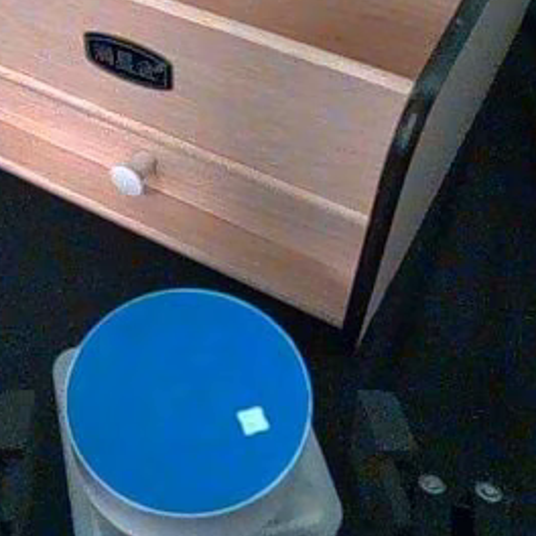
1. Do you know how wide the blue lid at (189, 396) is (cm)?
5.0 cm.
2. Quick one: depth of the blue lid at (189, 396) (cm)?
16.2 cm.
